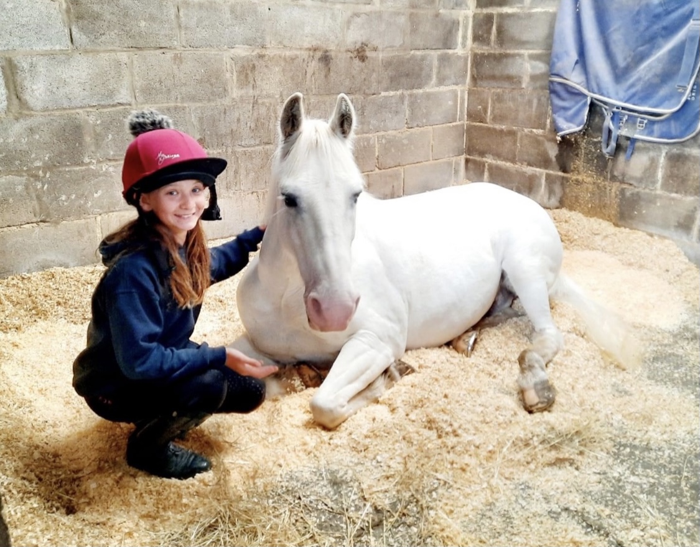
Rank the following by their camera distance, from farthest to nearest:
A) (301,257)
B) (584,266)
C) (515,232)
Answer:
1. (584,266)
2. (515,232)
3. (301,257)

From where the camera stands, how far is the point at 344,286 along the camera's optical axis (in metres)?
1.62

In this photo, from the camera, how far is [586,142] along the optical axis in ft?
13.3

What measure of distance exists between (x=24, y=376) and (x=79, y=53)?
5.61ft

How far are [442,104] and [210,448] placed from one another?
364 centimetres

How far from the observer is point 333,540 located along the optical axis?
4.89ft

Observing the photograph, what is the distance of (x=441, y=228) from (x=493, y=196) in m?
0.39

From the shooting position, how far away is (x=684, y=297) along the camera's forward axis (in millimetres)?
3205

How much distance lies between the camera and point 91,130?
120 inches

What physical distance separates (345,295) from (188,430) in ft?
2.24

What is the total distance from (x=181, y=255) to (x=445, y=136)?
357 centimetres

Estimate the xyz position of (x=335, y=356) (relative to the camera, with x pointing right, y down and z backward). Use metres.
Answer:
(-0.06, 0.33, -2.17)

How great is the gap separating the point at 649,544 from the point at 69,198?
3.08 m

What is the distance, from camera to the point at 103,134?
10.1 feet

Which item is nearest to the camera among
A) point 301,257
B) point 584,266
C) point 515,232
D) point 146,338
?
point 146,338

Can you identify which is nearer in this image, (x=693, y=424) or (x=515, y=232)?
(x=693, y=424)

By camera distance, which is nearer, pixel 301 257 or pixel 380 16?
pixel 301 257

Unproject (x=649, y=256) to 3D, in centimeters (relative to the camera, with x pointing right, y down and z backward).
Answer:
(196, -11, -362)

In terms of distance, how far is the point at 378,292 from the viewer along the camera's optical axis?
2195 millimetres

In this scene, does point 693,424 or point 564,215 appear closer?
point 693,424

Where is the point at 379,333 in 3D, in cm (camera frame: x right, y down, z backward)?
(11, 23, -214)

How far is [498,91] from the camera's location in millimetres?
4535

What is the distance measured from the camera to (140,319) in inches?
56.2
